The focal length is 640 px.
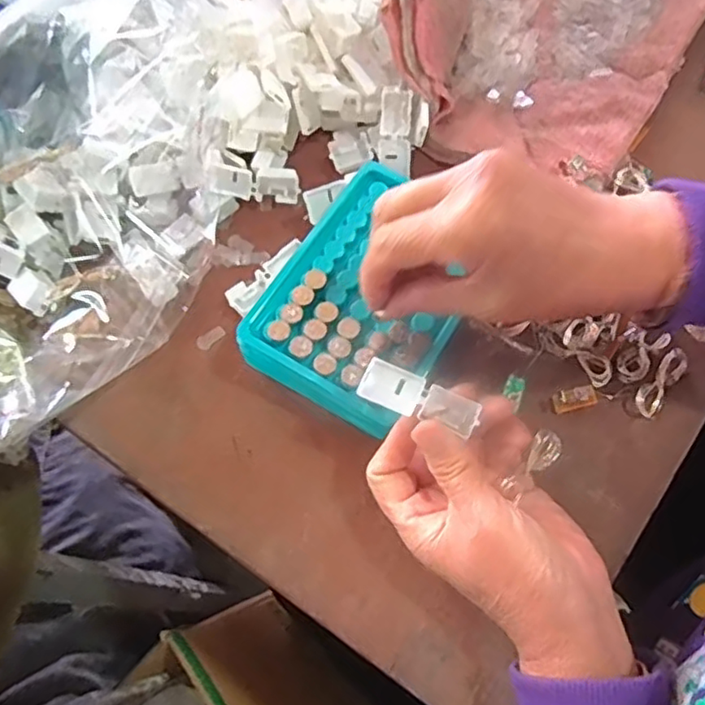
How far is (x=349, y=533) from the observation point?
0.331 metres

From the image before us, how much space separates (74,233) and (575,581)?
0.351 metres

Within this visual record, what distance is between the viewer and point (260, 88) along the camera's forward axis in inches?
15.46

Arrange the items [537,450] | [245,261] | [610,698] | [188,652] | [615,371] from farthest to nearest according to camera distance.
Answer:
[188,652]
[245,261]
[615,371]
[537,450]
[610,698]

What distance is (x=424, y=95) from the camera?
0.400 meters

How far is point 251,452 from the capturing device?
356 millimetres

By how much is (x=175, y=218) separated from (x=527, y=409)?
251mm

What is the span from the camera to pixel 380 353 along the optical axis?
13.02 inches

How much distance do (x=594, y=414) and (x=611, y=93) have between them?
21.6 centimetres

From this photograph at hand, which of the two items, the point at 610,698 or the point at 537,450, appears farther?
the point at 537,450

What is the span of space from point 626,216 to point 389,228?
98 millimetres

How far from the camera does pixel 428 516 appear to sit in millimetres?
287

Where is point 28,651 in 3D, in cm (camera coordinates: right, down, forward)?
(-34.5, 32.2, 70.3)

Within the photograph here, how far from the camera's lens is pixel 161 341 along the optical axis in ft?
1.265

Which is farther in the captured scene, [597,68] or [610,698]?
[597,68]

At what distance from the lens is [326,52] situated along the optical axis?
405 millimetres

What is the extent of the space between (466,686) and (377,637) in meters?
0.048

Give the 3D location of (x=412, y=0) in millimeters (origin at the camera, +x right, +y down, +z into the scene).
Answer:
(35, -194, 367)

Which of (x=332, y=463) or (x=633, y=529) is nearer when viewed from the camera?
(x=633, y=529)

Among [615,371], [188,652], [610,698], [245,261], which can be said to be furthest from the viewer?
[188,652]

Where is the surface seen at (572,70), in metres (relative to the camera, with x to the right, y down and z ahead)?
(0.147, -0.186, 0.423)

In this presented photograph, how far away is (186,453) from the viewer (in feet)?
1.180

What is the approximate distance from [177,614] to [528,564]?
0.657 metres
